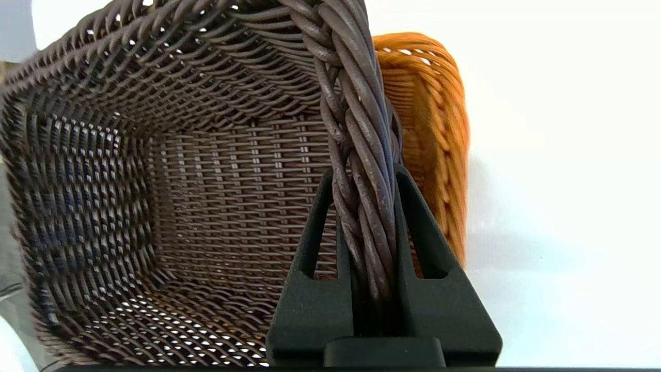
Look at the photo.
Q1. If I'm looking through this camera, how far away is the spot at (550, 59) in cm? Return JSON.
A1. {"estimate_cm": 24.0}

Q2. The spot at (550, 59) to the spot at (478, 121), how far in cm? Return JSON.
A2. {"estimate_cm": 6.7}

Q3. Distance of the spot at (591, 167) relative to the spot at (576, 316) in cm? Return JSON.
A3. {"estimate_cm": 12.0}

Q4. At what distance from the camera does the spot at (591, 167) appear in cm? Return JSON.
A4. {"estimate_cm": 23.9}

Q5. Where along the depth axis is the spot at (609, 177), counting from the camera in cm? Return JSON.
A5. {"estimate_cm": 23.5}

